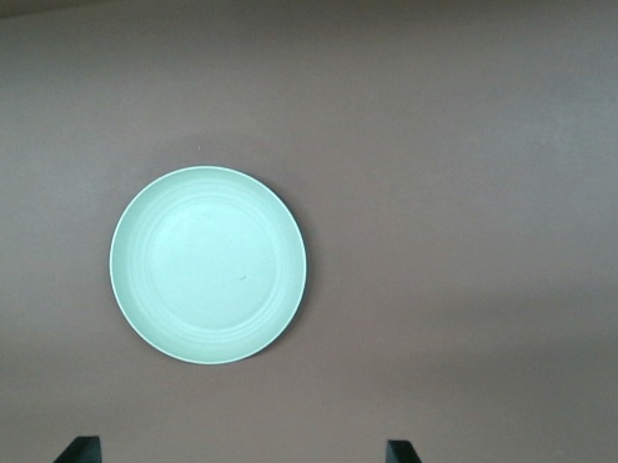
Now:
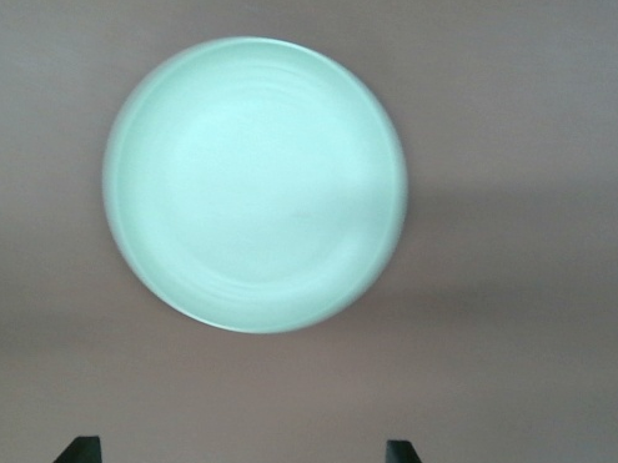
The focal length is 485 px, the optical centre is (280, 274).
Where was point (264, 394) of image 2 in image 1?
[232, 417]
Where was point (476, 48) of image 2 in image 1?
[349, 157]
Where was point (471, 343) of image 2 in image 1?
[384, 365]
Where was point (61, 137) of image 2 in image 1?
[83, 239]
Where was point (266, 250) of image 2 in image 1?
[223, 304]
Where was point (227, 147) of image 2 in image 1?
[191, 236]
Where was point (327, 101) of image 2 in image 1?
[253, 201]
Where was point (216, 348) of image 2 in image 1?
[194, 382]
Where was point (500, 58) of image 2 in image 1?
[366, 162]
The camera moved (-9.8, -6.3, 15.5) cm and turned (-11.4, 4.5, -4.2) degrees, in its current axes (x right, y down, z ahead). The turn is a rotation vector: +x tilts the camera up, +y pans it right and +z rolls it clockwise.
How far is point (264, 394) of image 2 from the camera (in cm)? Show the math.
Match in image 1: (232, 417)
Lens distortion: small
With the camera's turn undone = (232, 417) rotated by (11.4, -4.5, 4.2) degrees = (189, 313)
Disparity in y = 313 - 394 = -81 px
Pixels from centre = 313 - 274 = 39 px
Depth = (focal length * move down - pixels from centre * move ahead) / disparity = (485 * (-6.3) - 39 * 15.5) / (-81) = (-3055.5 - 604.5) / (-81) = -3660 / (-81) = 45.2 cm
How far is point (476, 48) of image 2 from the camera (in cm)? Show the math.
Match in image 1: (349, 157)
Lens distortion: small
With the camera's turn undone = (349, 157) rotated by (11.4, -4.5, 4.2) degrees = (326, 54)
Disparity in x = 326 - 476 = -150 px
Pixels from centre = 326 - 280 = 46 px
Depth = (focal length * move right - pixels from centre * move ahead) / disparity = (485 * (-9.8) - 46 * 15.5) / (-150) = (-4753 - 713) / (-150) = -5466 / (-150) = 36.4 cm
